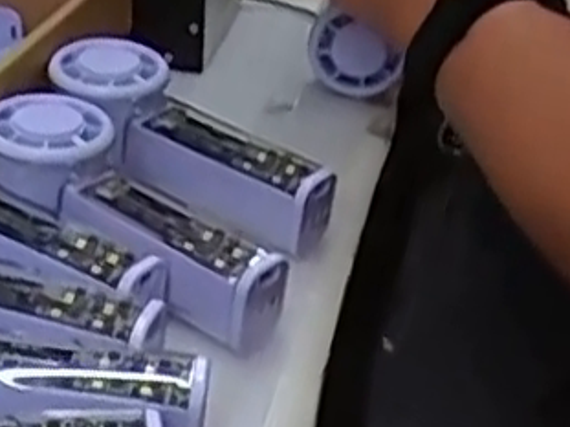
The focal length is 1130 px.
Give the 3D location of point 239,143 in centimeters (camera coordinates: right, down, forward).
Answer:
(-2.2, -3.3, 53.4)

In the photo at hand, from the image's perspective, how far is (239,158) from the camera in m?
0.52

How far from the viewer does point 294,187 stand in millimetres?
511

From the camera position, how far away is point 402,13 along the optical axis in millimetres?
733

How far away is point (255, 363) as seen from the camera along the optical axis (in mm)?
441

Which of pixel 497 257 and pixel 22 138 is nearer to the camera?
pixel 22 138

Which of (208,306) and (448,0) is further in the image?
(448,0)

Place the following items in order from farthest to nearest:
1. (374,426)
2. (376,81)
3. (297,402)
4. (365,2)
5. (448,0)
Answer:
(365,2) → (376,81) → (374,426) → (448,0) → (297,402)

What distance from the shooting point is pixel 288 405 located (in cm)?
43.2

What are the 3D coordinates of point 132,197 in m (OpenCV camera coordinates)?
(-0.064, -0.007, 0.475)

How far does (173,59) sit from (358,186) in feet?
0.60

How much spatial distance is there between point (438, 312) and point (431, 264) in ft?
0.13

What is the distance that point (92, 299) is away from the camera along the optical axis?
0.42 m

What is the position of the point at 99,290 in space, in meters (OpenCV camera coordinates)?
(-0.069, 0.029, 0.421)

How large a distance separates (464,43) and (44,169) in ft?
0.66

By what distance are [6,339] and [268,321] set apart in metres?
0.11

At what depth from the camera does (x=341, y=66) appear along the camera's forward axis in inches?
26.78

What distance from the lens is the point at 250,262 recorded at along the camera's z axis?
17.66 inches

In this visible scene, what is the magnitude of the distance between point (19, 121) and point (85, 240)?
0.245ft

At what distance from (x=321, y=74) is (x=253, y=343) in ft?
0.94

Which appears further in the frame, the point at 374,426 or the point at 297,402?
the point at 374,426

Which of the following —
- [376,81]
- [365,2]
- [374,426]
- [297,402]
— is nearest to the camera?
[297,402]

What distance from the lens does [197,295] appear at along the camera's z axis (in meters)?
0.45
